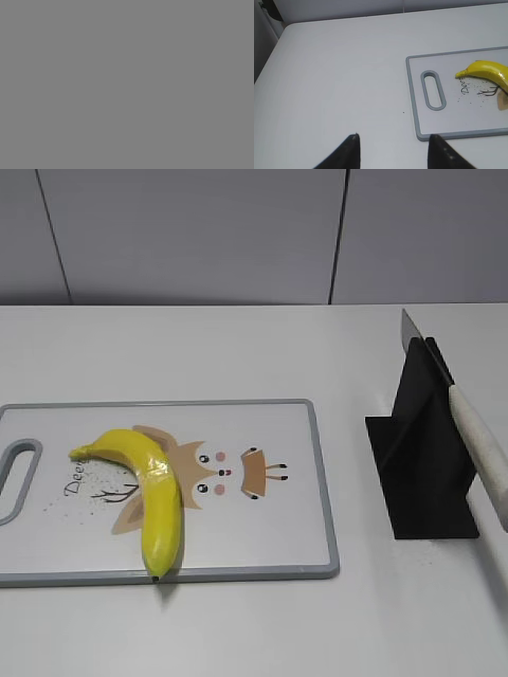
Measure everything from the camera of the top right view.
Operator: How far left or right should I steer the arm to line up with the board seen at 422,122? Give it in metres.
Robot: 0.058 m to the right
